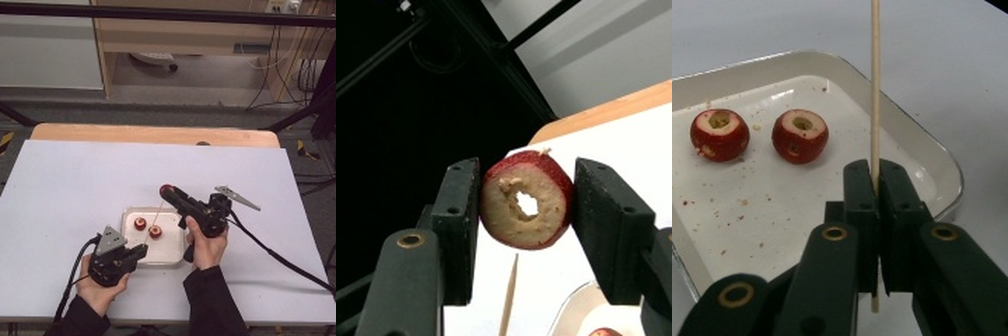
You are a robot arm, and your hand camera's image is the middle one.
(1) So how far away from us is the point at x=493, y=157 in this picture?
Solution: 145.1cm
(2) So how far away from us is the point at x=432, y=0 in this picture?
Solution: 128.8cm
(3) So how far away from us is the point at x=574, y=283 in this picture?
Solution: 28.1cm
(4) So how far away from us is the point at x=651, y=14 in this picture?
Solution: 135.2cm
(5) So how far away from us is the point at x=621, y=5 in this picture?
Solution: 138.9cm
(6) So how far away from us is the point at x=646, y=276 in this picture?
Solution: 6.9cm
